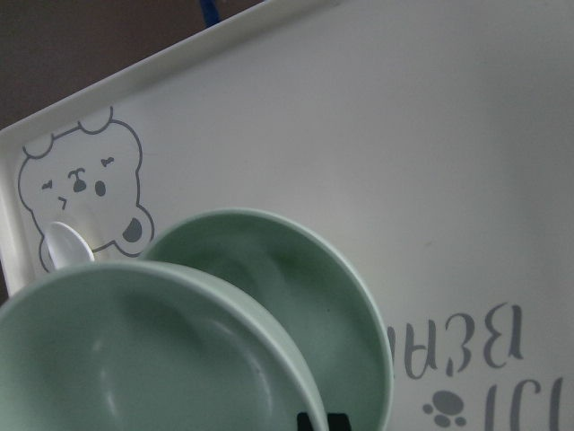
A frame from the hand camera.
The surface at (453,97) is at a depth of 20.2 cm.
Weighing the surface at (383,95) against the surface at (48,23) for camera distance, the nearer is the surface at (383,95).
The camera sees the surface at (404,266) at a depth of 21.3 cm.
